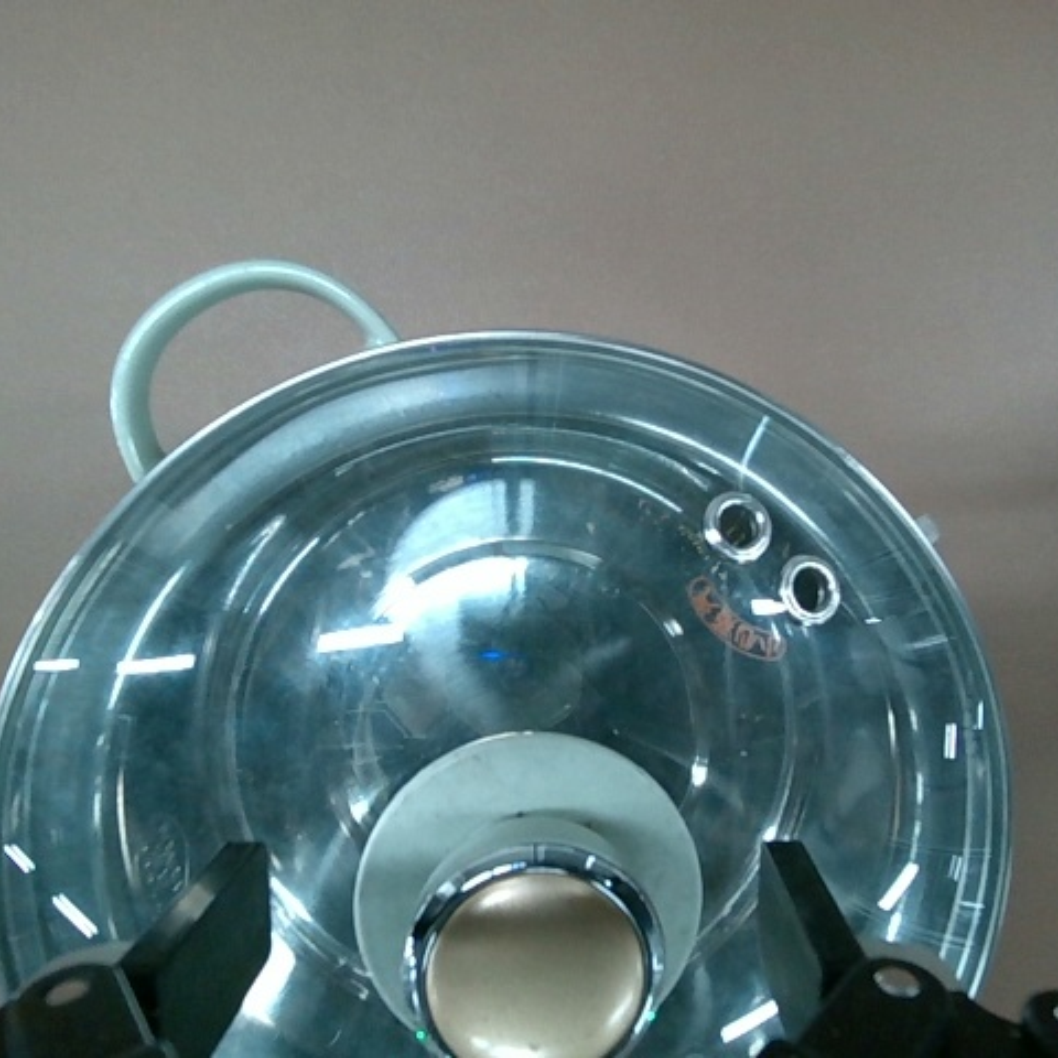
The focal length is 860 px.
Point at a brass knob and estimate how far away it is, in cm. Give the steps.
Pixel: (530, 973)
Opposite edges: (424, 962), (644, 962)
Size in pixels = 644 - 424 = 220 px
True size ≈ 3.8 cm
Depth = focal length · true size / size in pixels = 860 · 3.8 / 220 = 14.9 cm
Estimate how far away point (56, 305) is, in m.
0.313
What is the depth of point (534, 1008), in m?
0.146
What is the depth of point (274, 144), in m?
0.317
